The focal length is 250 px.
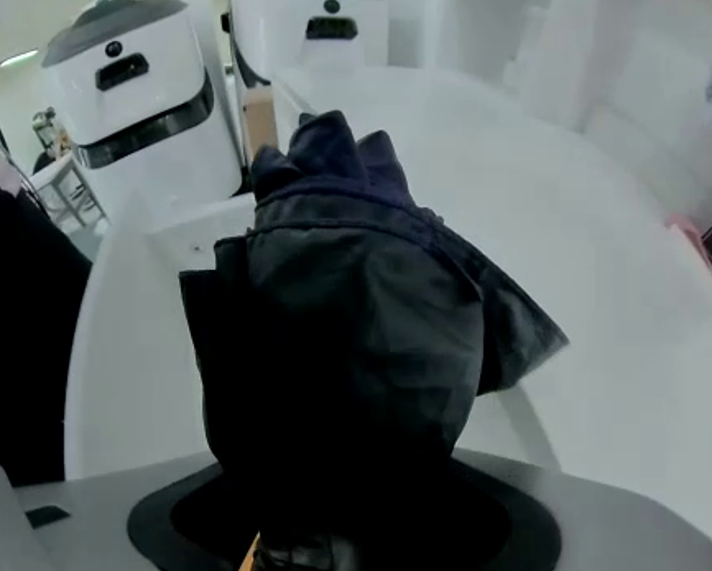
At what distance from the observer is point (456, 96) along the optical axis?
369 millimetres

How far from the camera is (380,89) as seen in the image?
0.36 meters

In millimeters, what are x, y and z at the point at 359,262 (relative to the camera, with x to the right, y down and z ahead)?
(1, -7, 74)

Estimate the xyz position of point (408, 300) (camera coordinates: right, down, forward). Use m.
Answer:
(0.016, 0.004, 0.075)

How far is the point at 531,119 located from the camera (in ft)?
1.15

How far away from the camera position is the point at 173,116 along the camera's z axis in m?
0.51

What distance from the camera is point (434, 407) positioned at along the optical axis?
0.07m

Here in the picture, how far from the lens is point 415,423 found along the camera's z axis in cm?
6.9

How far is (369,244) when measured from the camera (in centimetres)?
7.5

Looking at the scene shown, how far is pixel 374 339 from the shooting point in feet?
0.23

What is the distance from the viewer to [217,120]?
25.88 inches

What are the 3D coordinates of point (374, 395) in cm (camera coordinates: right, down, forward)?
(0.6, 3.3, 6.9)
